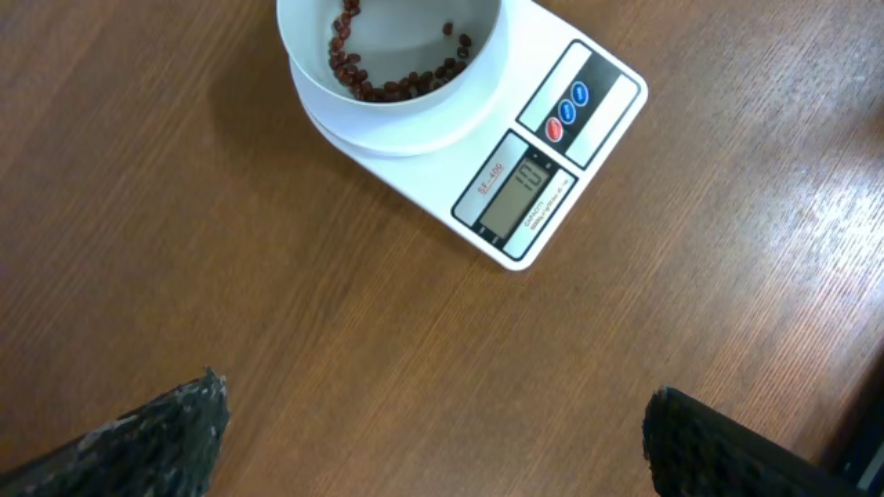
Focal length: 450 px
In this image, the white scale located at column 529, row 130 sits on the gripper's right.
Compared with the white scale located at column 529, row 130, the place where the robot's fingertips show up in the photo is lower.
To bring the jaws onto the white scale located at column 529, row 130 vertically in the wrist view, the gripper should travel 1.4 centimetres up.
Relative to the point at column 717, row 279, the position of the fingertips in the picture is lower.
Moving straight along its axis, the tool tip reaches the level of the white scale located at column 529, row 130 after 22.3 centimetres.
